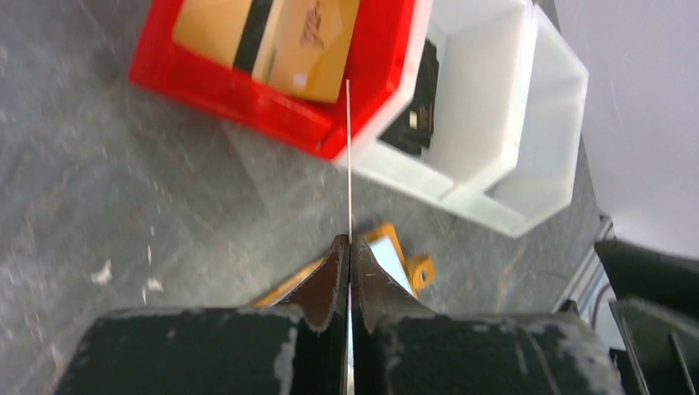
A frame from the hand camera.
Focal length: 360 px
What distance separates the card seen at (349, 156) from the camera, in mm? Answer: The depth is 224 mm.
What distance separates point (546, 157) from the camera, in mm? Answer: The depth is 359 mm.
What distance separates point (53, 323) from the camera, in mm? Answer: The depth is 170 mm.
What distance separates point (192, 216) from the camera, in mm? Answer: The depth is 208 mm.
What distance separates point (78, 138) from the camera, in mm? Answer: The depth is 175 mm.
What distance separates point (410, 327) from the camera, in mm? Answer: The depth is 33 mm.
